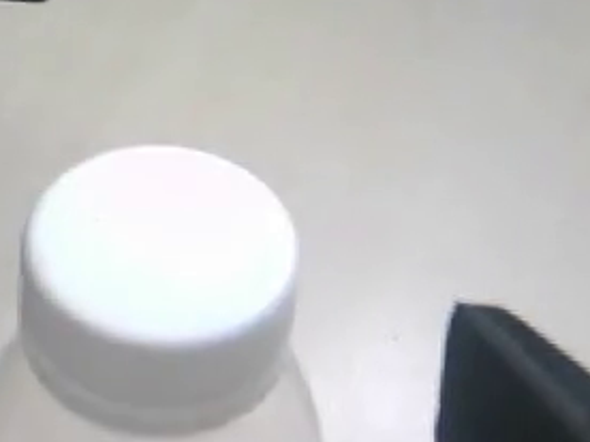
Comparing how far pixel (x=573, y=218) and pixel (x=223, y=165) are from the camera, the nearer is pixel (x=223, y=165).
Of pixel (x=253, y=293) and pixel (x=456, y=379), the one nearer the lens is pixel (x=456, y=379).
The distance separating pixel (x=223, y=165) and pixel (x=60, y=351) is roughly 3.8 cm.
